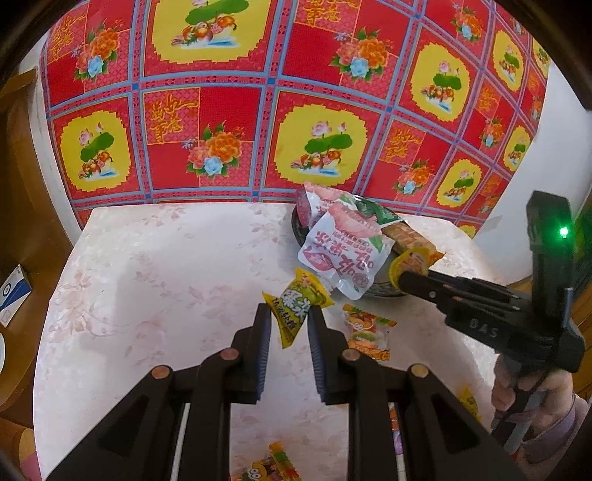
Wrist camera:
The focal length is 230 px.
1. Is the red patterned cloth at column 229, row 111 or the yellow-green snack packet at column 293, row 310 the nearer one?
The yellow-green snack packet, I think.
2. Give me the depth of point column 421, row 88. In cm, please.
Approximately 19.4 centimeters.
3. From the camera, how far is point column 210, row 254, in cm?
It's roughly 21.4 centimeters from the lens.
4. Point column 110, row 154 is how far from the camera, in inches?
Around 7.7 inches.
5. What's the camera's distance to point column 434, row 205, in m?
Close to 0.358 meters.
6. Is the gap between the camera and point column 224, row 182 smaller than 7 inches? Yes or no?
No.
